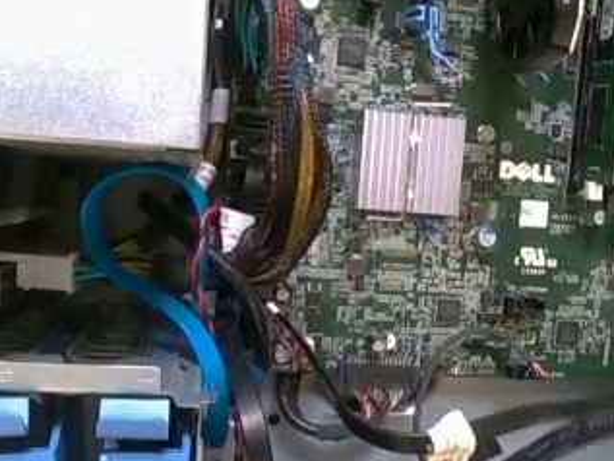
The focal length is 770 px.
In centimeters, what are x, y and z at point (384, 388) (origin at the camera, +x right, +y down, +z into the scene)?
(3.3, 6.8, 32.4)

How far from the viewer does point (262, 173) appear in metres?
0.29

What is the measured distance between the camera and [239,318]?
243 millimetres

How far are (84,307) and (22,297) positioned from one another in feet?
0.06

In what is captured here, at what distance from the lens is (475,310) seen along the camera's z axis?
1.093ft

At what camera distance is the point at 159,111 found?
0.17 meters

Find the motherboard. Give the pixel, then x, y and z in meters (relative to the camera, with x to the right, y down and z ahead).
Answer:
(494, 214), at (0.082, -0.007, 0.332)

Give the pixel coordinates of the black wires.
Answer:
(531, 442)

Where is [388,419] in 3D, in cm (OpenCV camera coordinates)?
(3.7, 8.5, 33.8)

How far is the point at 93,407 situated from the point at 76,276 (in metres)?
0.05

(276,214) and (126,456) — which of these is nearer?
(126,456)

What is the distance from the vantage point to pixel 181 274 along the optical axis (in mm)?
256

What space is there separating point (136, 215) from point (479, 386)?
0.584ft

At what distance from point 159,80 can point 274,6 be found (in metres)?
0.09

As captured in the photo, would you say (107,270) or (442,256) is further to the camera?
(442,256)

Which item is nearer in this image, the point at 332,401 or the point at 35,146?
the point at 35,146

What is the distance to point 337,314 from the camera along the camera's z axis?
32.4 cm

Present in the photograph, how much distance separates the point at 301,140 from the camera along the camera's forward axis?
0.789 ft

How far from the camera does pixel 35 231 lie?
240mm
